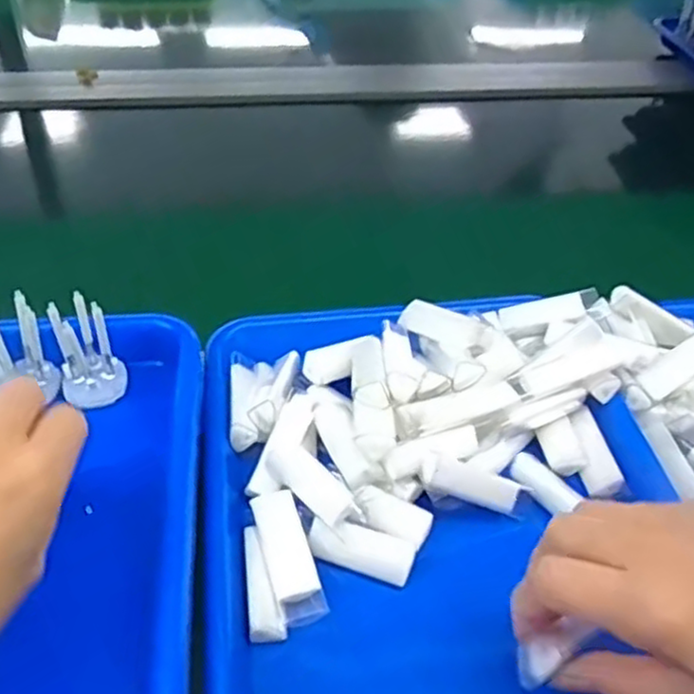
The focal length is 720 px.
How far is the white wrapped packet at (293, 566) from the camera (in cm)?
36.7
